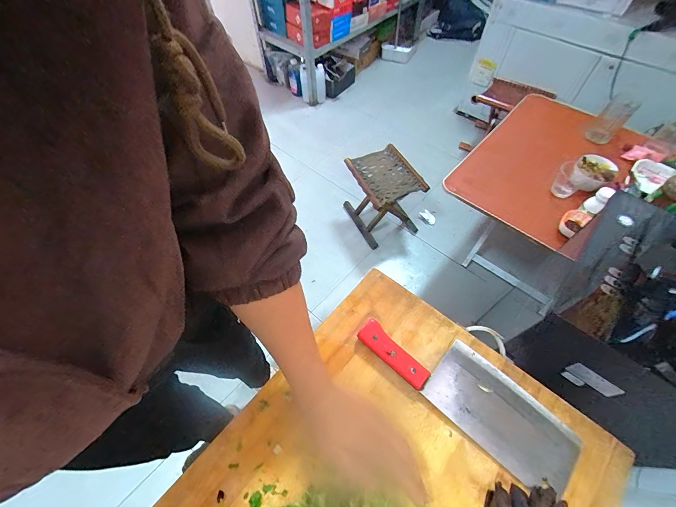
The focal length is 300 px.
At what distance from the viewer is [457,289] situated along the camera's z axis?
4.261ft

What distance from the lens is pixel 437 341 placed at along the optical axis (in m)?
0.398

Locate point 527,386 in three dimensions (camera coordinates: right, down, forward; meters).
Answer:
(0.229, 0.160, 0.367)

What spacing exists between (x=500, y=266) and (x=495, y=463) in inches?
42.64

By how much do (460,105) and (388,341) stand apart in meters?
1.794

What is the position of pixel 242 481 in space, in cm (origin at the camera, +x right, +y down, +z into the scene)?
(-10.3, 24.8, 33.0)

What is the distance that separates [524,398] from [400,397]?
14.5cm

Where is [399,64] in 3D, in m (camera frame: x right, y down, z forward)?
(0.431, -1.329, 2.141)

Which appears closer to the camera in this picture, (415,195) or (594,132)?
(594,132)

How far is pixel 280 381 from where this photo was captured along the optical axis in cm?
38.4

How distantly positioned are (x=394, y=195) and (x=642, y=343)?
0.810 m

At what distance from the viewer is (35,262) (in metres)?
0.135

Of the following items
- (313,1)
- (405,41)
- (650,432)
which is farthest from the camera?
(405,41)

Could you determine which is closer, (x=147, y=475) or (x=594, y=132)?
(x=147, y=475)

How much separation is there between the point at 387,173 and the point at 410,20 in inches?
64.27

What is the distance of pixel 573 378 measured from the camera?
520mm

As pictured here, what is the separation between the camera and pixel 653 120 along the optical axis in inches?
67.95

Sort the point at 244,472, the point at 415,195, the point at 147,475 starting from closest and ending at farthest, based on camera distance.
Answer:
the point at 244,472 < the point at 147,475 < the point at 415,195

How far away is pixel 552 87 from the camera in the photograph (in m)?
1.887

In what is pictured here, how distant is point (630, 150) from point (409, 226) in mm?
780

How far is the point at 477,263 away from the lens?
1.270 meters

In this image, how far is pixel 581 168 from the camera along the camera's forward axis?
938 mm

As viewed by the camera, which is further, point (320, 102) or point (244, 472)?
point (320, 102)
